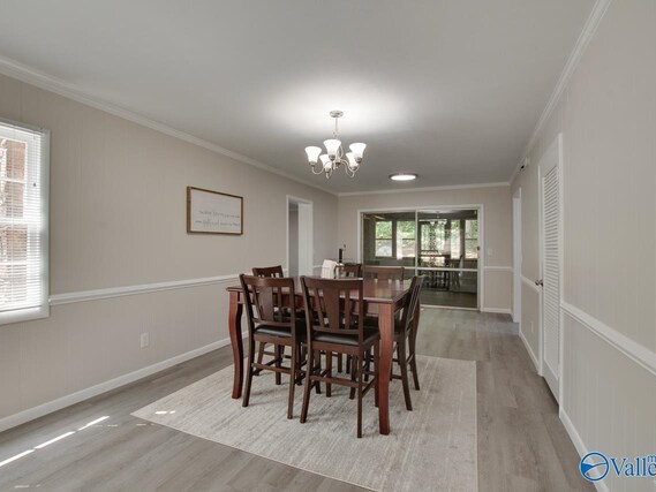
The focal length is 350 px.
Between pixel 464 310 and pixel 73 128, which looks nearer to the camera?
pixel 73 128

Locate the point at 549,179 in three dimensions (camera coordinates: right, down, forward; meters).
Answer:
(1.79, -0.54, 2.84)

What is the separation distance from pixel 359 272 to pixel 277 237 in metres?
1.84

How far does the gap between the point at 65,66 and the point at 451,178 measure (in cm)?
520

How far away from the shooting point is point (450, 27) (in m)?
1.81

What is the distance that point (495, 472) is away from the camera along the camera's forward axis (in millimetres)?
1873

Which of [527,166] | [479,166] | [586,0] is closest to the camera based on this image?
[586,0]

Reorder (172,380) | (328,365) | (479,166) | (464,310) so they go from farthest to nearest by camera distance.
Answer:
(464,310)
(479,166)
(172,380)
(328,365)

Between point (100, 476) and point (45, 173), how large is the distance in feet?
6.60

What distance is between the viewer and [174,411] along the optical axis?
2516 millimetres

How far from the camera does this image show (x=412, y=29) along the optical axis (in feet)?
6.00

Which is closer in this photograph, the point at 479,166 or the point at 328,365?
the point at 328,365

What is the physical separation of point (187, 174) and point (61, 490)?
2785 millimetres

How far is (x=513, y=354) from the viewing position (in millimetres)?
3909

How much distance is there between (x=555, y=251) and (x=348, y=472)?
2.15 metres

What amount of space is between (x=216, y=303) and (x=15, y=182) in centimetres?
223

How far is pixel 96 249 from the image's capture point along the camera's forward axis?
9.13 feet

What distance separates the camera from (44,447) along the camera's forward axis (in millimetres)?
2064

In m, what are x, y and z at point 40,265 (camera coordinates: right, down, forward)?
(-2.03, 0.14, 2.41)

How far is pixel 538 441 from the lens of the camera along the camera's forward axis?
217 cm

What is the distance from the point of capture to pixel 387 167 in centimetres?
504

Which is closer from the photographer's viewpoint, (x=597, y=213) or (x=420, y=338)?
(x=597, y=213)

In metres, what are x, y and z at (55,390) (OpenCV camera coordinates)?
(-2.00, 1.06, 2.51)
